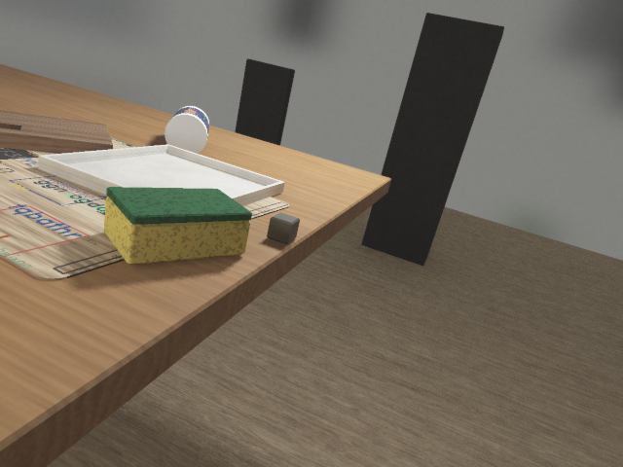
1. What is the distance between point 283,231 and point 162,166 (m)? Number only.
0.210
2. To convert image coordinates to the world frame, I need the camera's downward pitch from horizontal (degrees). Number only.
19
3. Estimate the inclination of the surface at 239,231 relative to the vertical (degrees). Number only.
0
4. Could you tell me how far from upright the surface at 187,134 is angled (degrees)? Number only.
0
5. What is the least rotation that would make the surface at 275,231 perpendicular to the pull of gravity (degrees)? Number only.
90
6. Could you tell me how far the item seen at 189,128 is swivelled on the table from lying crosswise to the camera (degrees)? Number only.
79
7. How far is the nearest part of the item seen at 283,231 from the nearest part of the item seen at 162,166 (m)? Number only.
0.054
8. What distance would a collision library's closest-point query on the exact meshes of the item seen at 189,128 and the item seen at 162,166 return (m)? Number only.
0.013
